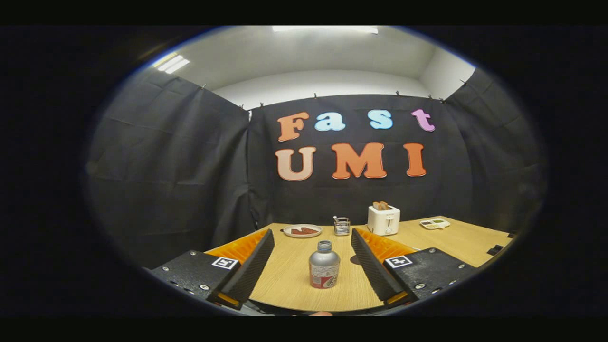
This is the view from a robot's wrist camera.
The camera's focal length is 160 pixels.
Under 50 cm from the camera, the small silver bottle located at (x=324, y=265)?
yes

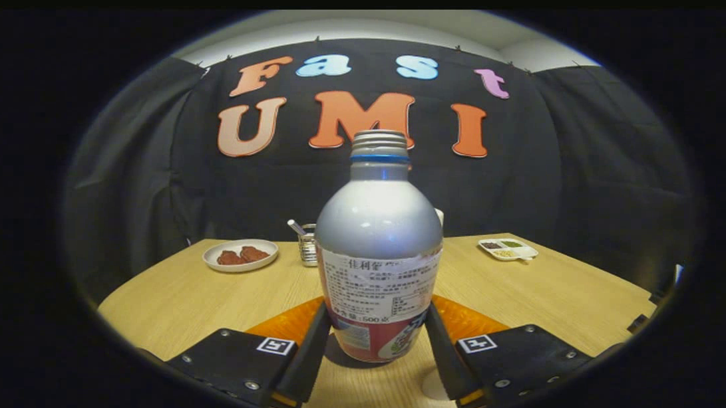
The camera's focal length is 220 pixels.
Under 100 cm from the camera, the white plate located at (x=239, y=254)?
yes

